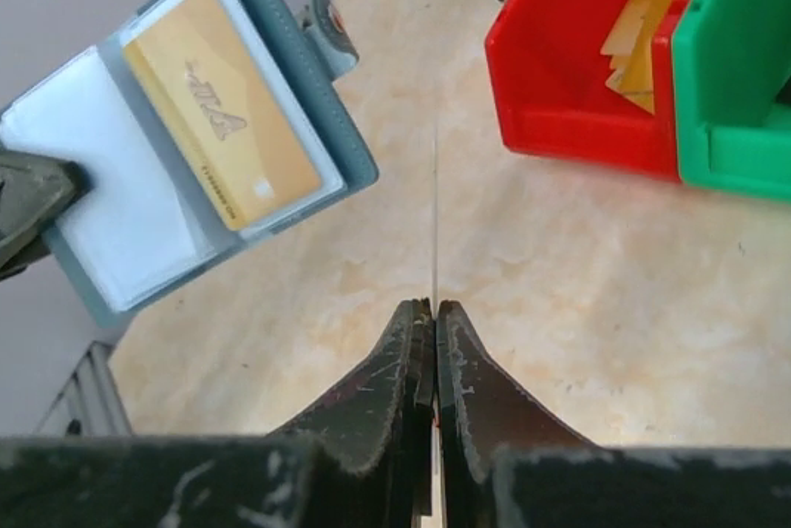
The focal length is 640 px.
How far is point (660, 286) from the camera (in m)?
0.309
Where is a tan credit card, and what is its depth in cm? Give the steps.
Location: (191, 62)
Edge pixels: (164, 15), (277, 208)
Size in the image = √((277 − 164)² + (208 − 15)²) = 224 px
Actual size ≈ 8.4 cm
Distance from the camera = focal length × actual size / size in the image = 640 × 8.4 / 224 = 24.0 cm
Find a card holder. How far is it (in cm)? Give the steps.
Location: (117, 114)
Edge pixels: (115, 31), (250, 244)
Size in the image = √((250 − 115)² + (244 − 31)²) = 252 px
Actual size ≈ 9.9 cm
Distance from the camera = focal length × actual size / size in the image = 640 × 9.9 / 252 = 25.1 cm
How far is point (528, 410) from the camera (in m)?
0.084
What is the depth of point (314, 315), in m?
0.488
